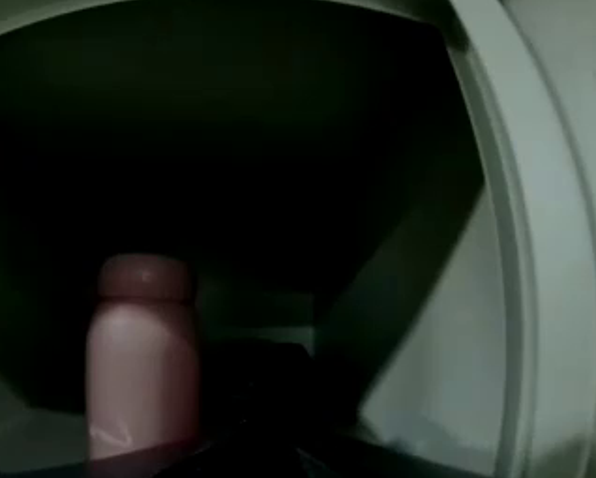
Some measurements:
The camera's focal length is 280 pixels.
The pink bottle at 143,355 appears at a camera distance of 13 cm.
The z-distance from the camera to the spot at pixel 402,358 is 18 cm.
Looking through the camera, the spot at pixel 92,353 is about 13 cm away.
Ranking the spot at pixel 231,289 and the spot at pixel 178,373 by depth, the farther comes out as the spot at pixel 231,289.
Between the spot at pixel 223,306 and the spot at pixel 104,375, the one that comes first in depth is the spot at pixel 104,375.
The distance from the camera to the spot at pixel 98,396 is 12 cm.
